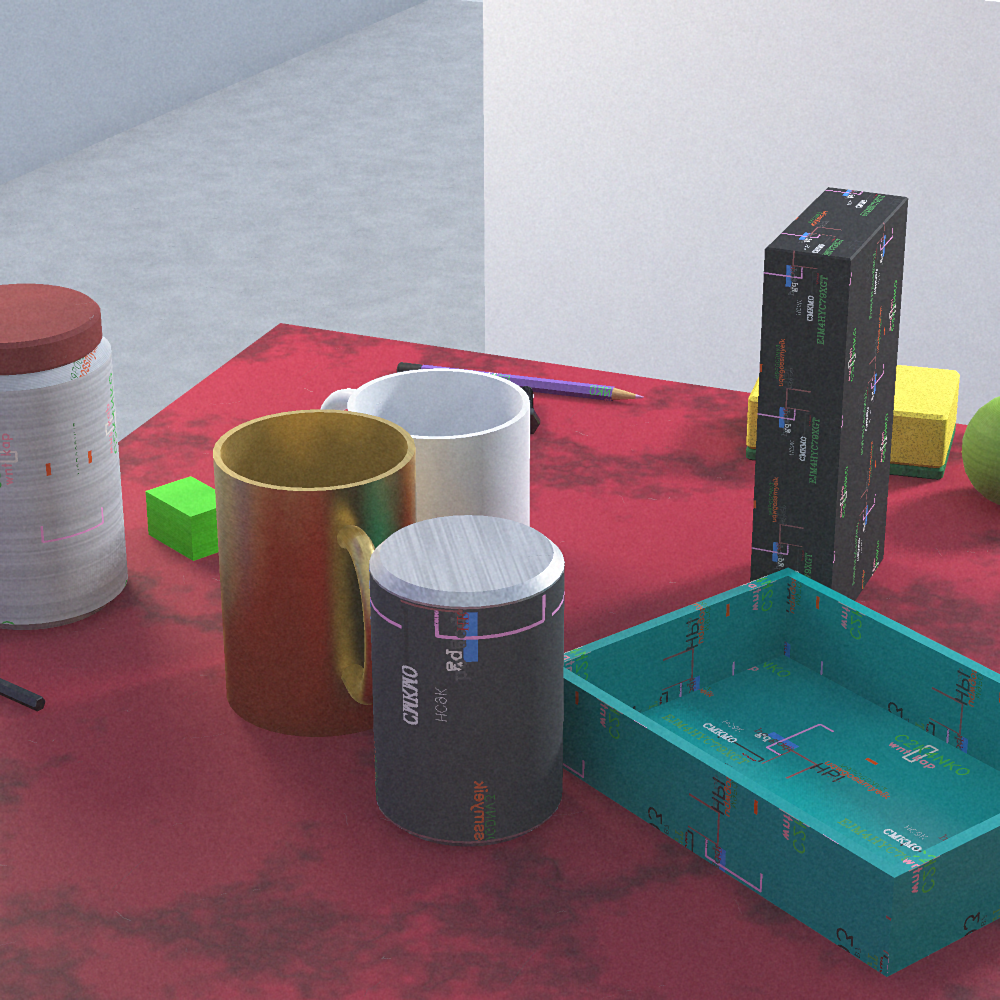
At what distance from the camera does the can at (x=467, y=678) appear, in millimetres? Around 926 millimetres.
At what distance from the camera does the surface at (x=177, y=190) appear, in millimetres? Around 4749 millimetres.
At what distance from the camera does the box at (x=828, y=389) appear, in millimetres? Around 1063 millimetres.
